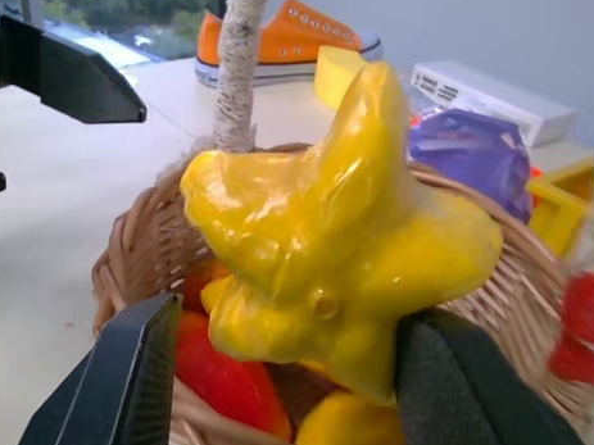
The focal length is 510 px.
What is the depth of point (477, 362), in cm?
7.2
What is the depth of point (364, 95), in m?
0.09
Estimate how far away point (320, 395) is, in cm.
22.7
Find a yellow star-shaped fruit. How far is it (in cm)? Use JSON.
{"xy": [335, 245], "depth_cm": 8.6}
